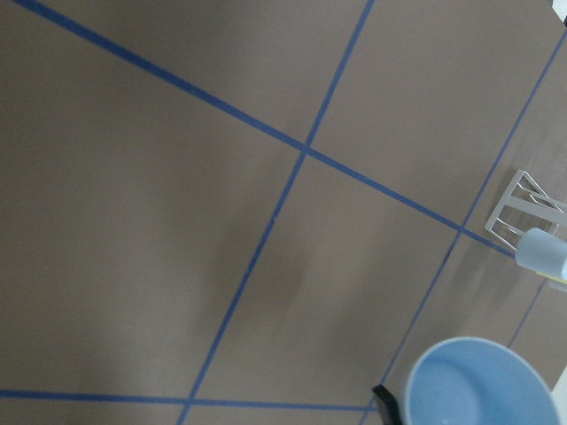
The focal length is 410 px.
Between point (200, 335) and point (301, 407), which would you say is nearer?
point (200, 335)

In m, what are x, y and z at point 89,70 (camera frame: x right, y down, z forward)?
(-0.194, -0.144, 0.411)

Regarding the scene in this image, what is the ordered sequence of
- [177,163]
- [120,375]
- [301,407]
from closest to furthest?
[177,163] → [120,375] → [301,407]

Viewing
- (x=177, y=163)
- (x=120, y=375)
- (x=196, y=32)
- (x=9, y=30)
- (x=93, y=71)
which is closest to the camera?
(x=9, y=30)

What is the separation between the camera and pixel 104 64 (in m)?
0.415

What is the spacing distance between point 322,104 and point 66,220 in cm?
34.3

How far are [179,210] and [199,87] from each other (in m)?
0.149

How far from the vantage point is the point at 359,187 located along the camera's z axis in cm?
63.4

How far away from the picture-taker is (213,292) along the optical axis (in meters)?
0.576

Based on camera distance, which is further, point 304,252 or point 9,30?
point 304,252

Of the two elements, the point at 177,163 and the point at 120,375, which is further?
the point at 120,375

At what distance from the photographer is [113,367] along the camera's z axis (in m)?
0.542

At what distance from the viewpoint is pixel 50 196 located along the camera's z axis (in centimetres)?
43.4

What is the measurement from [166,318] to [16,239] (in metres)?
0.208

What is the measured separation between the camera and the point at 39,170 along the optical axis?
0.421m

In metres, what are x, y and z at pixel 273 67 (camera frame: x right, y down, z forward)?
(-0.013, -0.179, 0.501)

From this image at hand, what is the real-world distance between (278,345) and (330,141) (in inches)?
13.33

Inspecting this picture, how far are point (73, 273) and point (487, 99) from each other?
2.246 ft

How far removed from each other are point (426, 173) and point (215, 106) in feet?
1.271

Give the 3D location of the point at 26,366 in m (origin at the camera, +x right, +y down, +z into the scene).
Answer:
(-0.306, 0.179, 0.486)

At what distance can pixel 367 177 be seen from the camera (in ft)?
2.072

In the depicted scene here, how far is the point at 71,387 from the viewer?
1.716 ft

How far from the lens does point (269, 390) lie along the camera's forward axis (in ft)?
2.288
